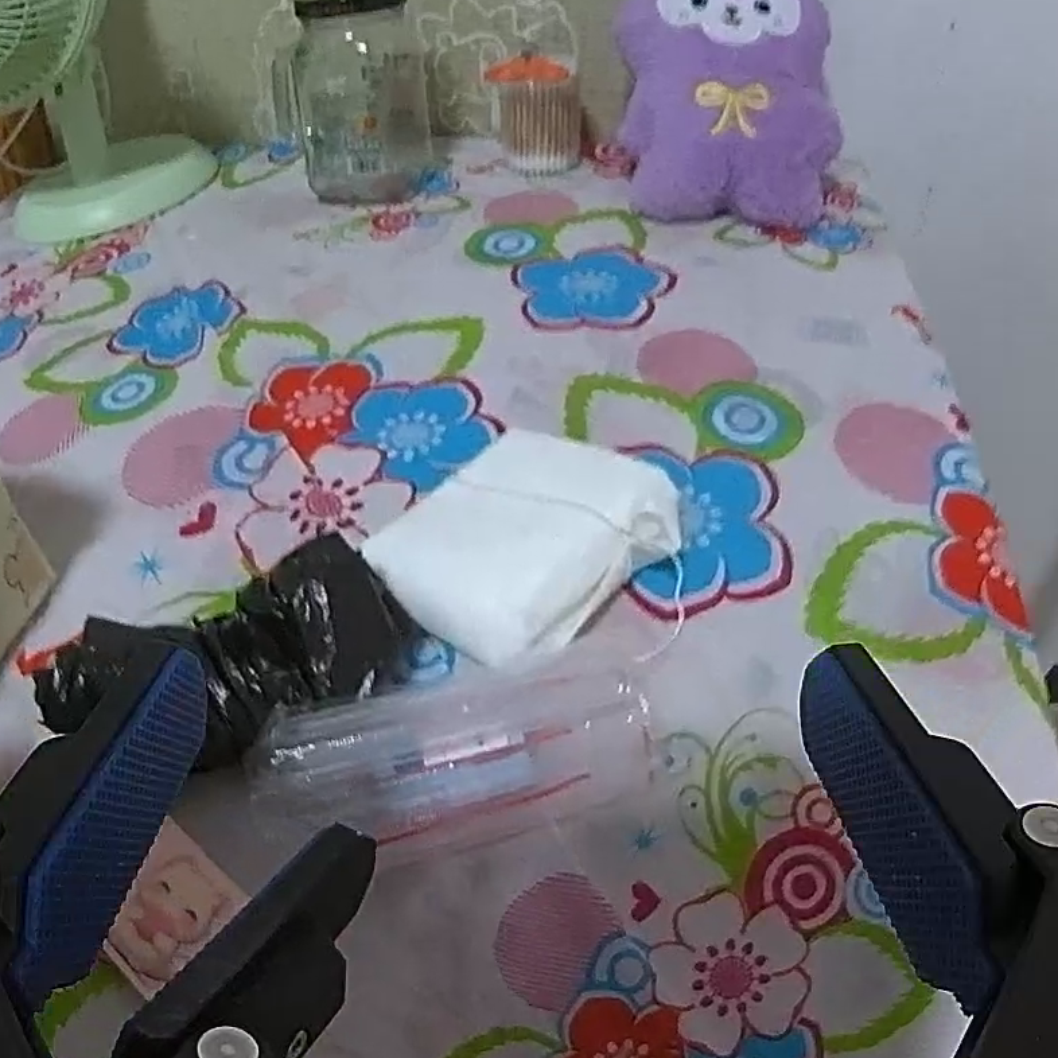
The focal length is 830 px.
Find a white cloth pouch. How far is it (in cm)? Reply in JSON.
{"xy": [533, 536], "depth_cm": 24.8}
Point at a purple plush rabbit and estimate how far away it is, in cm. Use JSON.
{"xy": [720, 24], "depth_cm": 44.4}
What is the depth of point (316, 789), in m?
0.19
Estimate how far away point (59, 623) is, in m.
0.26
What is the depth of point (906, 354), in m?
0.36
